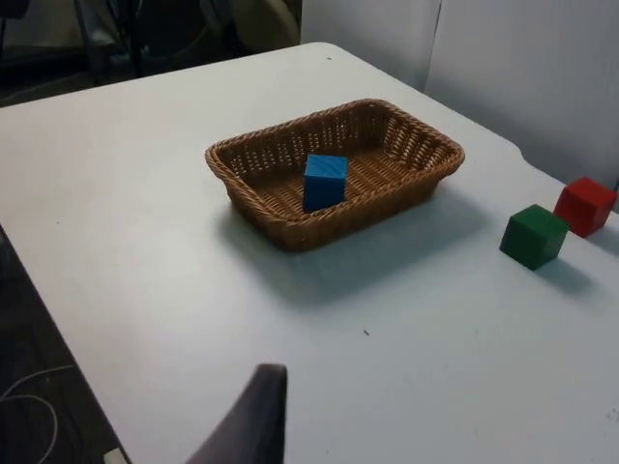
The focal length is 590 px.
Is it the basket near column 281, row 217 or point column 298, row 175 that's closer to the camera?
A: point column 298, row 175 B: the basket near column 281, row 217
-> B
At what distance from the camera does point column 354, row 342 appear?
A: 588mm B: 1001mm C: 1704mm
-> A
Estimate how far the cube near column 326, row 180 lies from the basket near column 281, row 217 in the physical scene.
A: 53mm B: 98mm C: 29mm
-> B
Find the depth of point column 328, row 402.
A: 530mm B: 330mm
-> A
